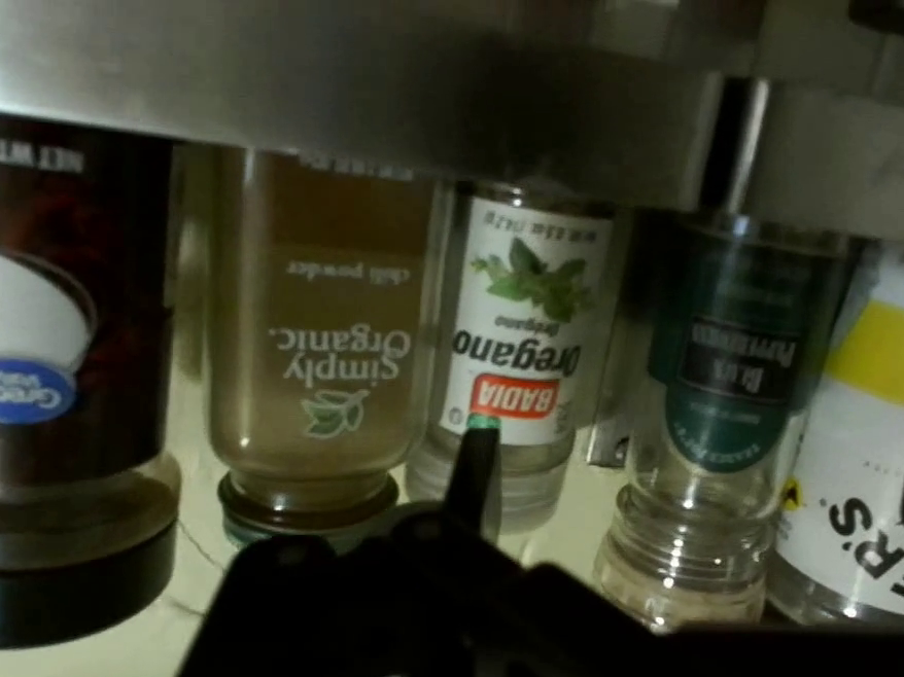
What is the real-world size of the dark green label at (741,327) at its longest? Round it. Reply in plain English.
I make the dark green label at (741,327) about 0.06 metres.
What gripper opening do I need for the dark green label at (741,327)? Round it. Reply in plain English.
My estimate is 0.04 metres.
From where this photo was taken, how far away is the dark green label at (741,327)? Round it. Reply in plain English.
It's 0.18 metres away.
